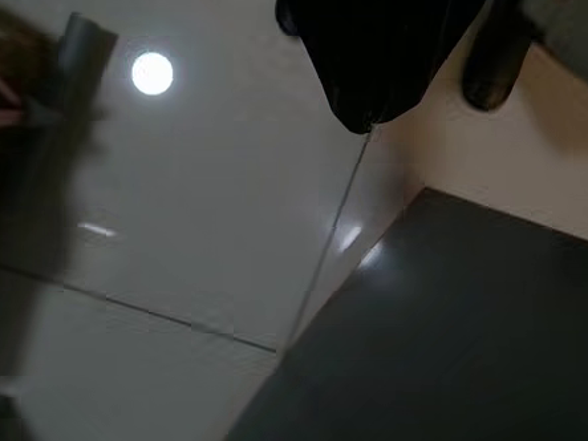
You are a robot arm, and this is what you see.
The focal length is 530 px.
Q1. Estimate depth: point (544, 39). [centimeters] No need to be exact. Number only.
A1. 52

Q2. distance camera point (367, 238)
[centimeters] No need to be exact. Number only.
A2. 71

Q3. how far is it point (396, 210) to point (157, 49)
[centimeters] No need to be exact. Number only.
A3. 36

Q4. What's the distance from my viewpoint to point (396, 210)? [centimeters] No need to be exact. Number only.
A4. 71

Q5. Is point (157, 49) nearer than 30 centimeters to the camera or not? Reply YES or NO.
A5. NO

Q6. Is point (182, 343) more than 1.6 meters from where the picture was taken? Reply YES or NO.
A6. NO

